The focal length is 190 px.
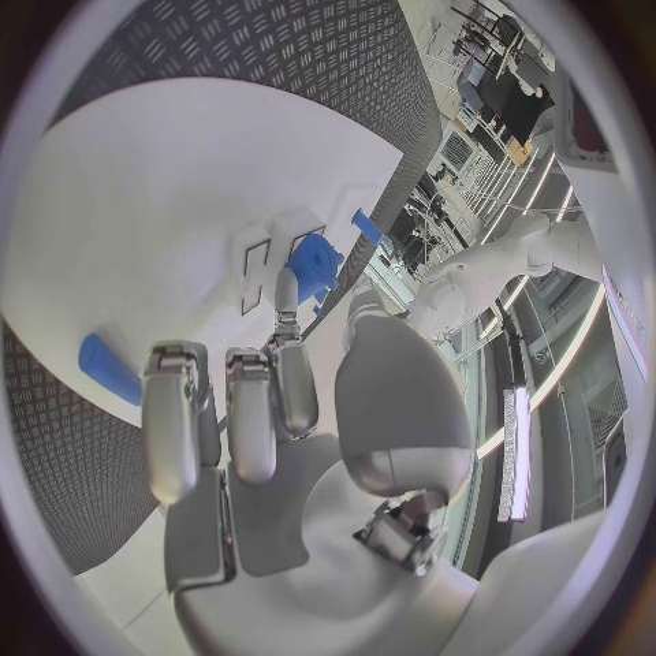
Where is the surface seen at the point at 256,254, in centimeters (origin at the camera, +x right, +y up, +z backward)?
(-4.0, 3.5, -10.5)

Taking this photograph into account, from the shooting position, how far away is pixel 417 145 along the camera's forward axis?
0.249 metres

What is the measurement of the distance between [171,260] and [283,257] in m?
0.073

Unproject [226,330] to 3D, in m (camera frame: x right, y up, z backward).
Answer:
(-0.086, -0.002, -0.153)

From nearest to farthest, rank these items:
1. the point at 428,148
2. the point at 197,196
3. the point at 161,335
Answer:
the point at 197,196 < the point at 161,335 < the point at 428,148

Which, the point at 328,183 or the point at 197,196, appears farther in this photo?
the point at 328,183

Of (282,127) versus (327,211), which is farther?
(327,211)

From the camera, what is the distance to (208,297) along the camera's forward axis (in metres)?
0.108

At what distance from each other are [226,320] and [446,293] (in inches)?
13.02

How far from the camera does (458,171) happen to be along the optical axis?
1.614 m

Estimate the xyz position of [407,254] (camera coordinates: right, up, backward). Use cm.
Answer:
(80.3, 53.9, -155.1)

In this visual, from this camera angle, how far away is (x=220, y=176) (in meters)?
0.066

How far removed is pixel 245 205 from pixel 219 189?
0.066 feet

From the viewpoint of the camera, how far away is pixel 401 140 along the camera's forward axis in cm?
18.9

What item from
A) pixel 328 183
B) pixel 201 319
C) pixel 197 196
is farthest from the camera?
pixel 328 183

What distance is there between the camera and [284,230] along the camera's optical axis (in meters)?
0.113

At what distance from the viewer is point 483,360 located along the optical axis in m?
1.721

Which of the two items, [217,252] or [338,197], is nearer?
[217,252]

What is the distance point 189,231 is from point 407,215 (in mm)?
1804

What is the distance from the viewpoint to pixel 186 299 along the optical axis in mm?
93

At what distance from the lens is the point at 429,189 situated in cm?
56.4

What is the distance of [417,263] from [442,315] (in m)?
1.553

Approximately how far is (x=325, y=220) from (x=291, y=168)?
8.3 centimetres
